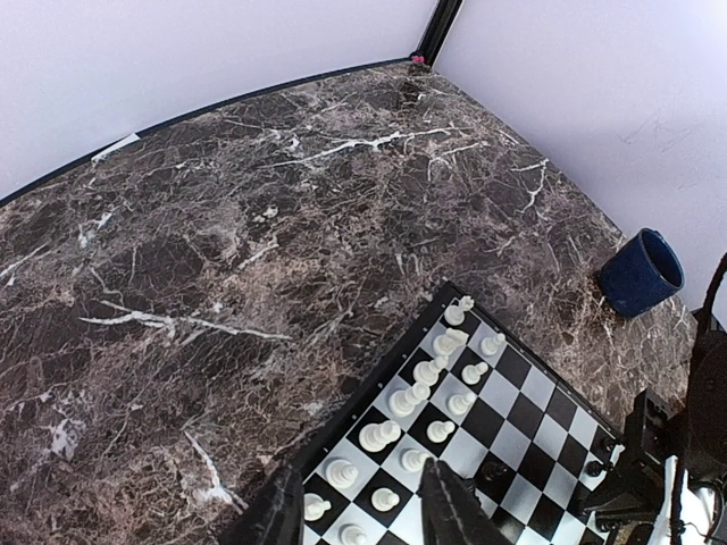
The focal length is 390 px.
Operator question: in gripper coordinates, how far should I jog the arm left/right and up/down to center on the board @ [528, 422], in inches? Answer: The gripper should go 5.6 in right and 5.7 in down.
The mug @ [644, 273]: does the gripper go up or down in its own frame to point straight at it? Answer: For pointing at the mug @ [644, 273], the required vertical shift in the end effector's frame is down.
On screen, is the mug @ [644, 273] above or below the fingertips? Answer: In the image, the mug @ [644, 273] is above the fingertips.
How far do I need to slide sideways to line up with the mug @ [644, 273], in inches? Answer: It comes to 13.0 in right.
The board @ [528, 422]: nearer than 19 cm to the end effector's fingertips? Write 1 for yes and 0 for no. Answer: 0
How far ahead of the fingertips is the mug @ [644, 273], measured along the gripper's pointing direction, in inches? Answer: Estimated 10.7 in.
